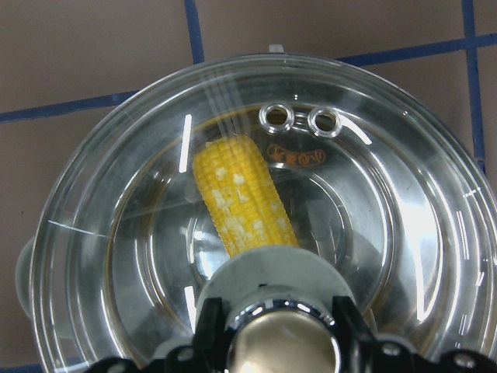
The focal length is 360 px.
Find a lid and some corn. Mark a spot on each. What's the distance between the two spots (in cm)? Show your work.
Lid: pixel (384, 196), depth ≈ 24.9 cm
Corn: pixel (238, 193), depth ≈ 23.2 cm
Difference in the image plane ≈ 9.9 cm
Depth difference = 24.9 - 23.2 = 1.7 cm
Total distance = √(difference in the image plane² + depth difference²) = √(9.9² + 1.7²) = 10.0 cm
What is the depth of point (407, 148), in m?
0.20
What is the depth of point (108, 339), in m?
0.20
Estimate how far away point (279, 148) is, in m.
0.25
